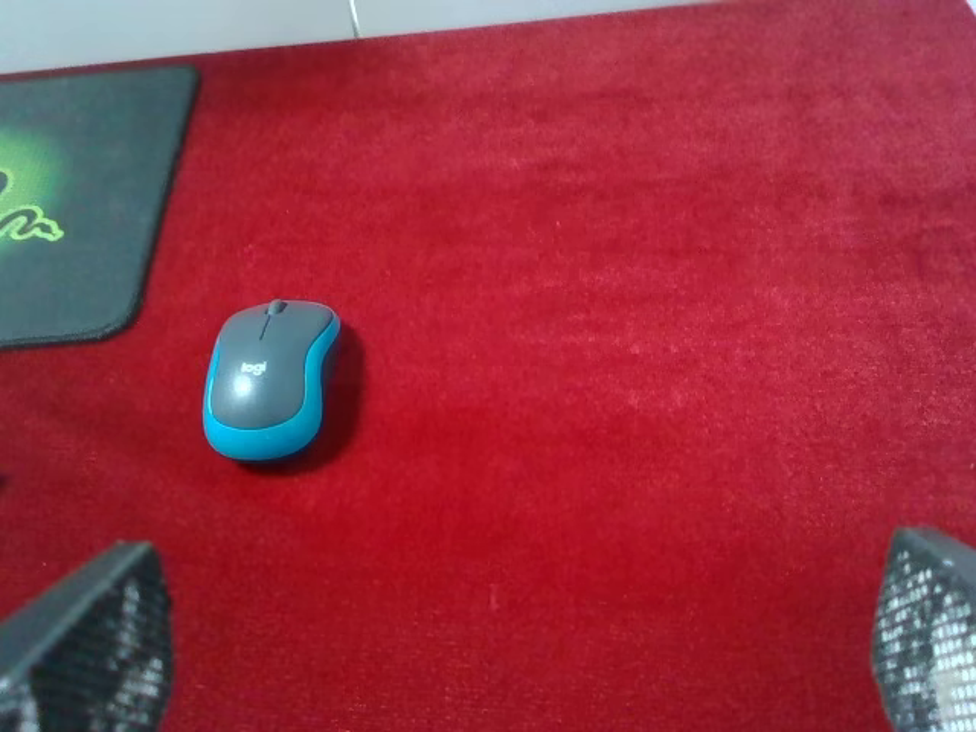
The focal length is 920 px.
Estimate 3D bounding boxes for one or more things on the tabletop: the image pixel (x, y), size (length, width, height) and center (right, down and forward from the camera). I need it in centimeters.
blue gray computer mouse: [264, 386], [8.2, 5.3, 3.8], [-10.0, 0.8, 43.6] cm

